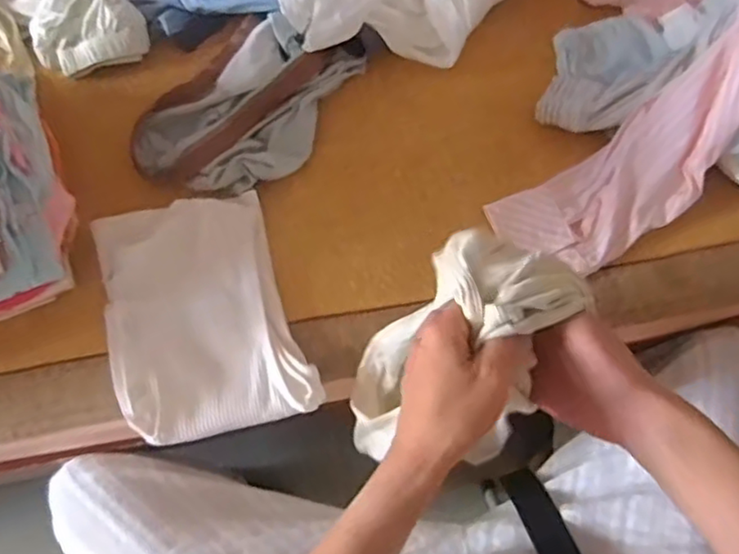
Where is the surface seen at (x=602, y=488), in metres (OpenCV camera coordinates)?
(0.202, 0.184, 0.557)

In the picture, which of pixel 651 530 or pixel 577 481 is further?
pixel 577 481

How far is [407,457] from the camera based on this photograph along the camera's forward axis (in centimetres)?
35.3

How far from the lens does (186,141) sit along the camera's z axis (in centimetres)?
64.4

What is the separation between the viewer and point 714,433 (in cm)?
36.7

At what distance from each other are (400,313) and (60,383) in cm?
31.4

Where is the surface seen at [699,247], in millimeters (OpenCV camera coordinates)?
(324, -29, 629)

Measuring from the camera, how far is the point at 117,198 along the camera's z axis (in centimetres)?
63.8

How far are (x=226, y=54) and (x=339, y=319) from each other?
309 mm

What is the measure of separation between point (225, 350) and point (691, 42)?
516mm

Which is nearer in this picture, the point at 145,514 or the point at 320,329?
the point at 145,514

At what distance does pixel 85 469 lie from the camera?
56.0 centimetres

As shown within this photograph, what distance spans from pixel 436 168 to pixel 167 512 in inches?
16.04

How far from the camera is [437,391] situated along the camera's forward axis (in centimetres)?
36.2

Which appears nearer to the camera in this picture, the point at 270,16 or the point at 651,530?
the point at 651,530

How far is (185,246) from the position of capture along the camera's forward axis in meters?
0.594

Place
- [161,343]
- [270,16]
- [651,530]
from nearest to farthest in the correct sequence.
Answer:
[651,530] → [161,343] → [270,16]

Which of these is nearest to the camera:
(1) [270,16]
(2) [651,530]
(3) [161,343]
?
(2) [651,530]

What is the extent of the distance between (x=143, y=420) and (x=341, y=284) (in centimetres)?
21.2

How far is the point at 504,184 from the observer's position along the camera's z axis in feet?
2.140

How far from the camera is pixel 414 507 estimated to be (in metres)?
0.349

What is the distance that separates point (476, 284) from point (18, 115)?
1.401 ft

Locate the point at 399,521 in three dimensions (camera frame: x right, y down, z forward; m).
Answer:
(0.016, 0.133, 0.348)
